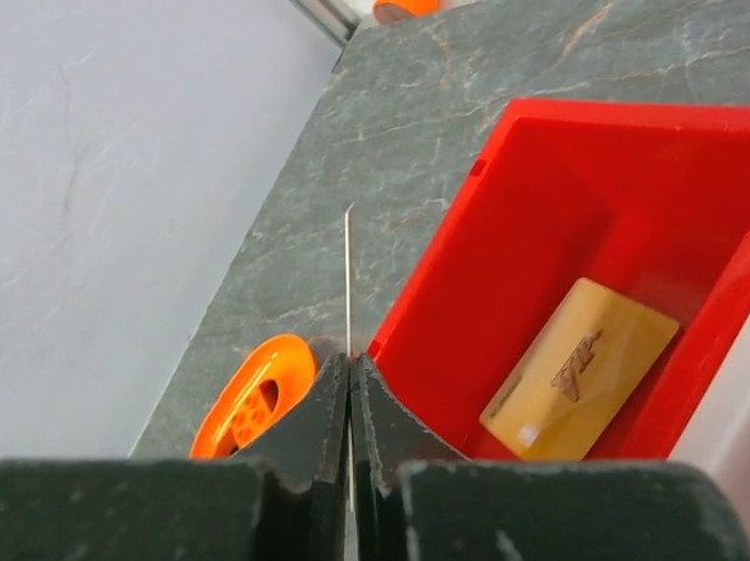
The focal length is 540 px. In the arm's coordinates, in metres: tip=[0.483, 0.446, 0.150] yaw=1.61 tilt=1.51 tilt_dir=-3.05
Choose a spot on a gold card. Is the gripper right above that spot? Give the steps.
Gold card: pixel (603, 338)
Spot straight below the gripper: (559, 471)
Offset right in the image ≈ 0.034 m
Offset up in the image ≈ 0.051 m
Image right, in the arm's axes = (cos(yaw), sin(yaw)) = (cos(1.61), sin(1.61)) = (-0.039, 0.999)
Image up, in the arm's axes = (-sin(yaw), cos(yaw)) = (-0.999, -0.039)
Move = offset right * image right + offset up * image up = 0.034 * (-0.039, 0.999) + 0.051 * (-0.999, -0.039) = (-0.052, 0.032) m
New position = tip + move = (0.483, 0.446) + (-0.052, 0.032) = (0.431, 0.478) m
Length of the move = sqrt((-0.052)^2 + 0.032^2) = 0.061 m
Lined up (within 0.02 m)? 0.061 >= 0.02, so no
